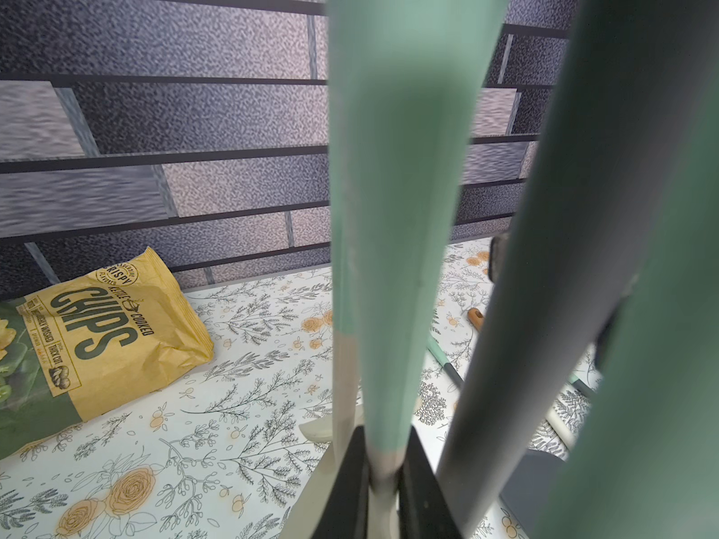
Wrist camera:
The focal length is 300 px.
Estimate the true distance between the spot at (208, 58) and the spot at (342, 520). [centimetres]
Answer: 49.9
Estimate the real-world distance between the spot at (273, 298) and the spot at (43, 262). [centimetres]
Answer: 33.0
Which of the spot at (342, 520) and the spot at (131, 61) is at the greater distance from the camera?
Answer: spot at (131, 61)
